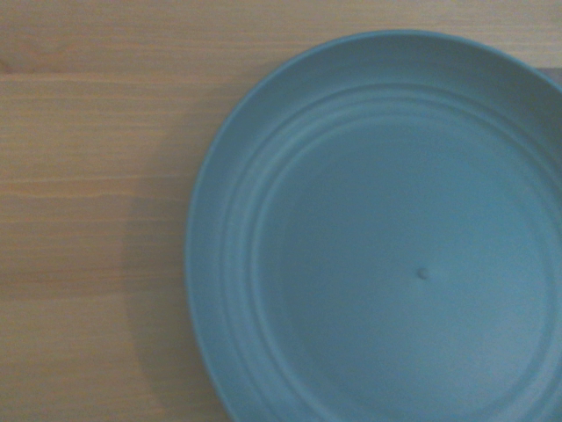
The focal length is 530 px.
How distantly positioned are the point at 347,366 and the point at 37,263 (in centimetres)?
12.3

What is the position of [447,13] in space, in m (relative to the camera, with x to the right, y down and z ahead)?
(0.081, -0.099, 0.259)

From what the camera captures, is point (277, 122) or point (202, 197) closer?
point (202, 197)

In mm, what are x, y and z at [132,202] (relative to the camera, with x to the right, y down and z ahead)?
(-58, -6, 212)

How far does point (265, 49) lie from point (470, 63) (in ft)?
0.29

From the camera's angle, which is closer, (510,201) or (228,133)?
(228,133)

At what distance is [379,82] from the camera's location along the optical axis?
0.754ft

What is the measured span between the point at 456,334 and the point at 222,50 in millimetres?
155

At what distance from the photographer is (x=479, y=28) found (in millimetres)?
259

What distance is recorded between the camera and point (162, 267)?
0.21m

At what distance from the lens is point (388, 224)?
0.22 meters

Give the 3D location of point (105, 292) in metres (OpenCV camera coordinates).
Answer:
(-0.065, 0.028, 0.202)

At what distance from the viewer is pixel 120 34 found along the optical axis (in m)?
0.23

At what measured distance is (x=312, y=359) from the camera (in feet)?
0.67

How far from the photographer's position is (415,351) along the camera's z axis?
0.690 feet

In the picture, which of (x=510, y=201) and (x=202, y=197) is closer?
(x=202, y=197)

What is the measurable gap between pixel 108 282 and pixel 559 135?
0.20 meters

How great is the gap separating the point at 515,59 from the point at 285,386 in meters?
0.16

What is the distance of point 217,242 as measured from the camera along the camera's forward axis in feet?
0.66

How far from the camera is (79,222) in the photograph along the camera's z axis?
207mm

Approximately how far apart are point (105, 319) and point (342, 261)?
9.3cm
